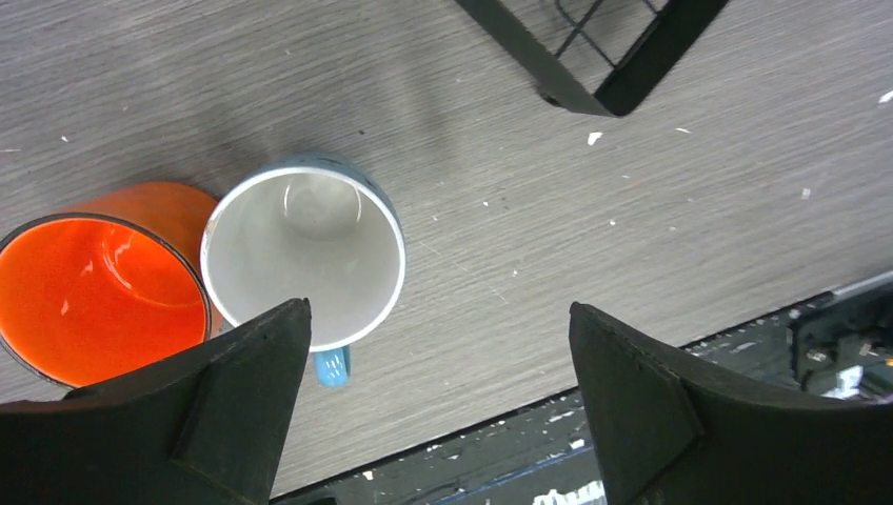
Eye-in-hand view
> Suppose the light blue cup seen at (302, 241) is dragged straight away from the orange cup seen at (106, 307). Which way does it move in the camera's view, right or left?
right
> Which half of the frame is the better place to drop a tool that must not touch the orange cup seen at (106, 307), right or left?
right
